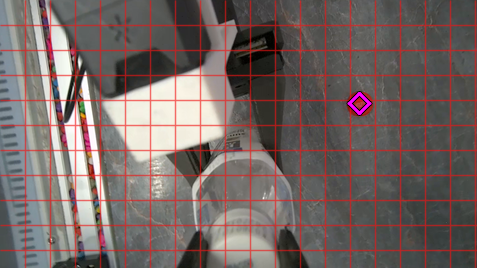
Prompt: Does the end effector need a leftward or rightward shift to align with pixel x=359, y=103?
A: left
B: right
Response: B

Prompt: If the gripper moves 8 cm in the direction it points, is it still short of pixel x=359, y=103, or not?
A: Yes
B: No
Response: A

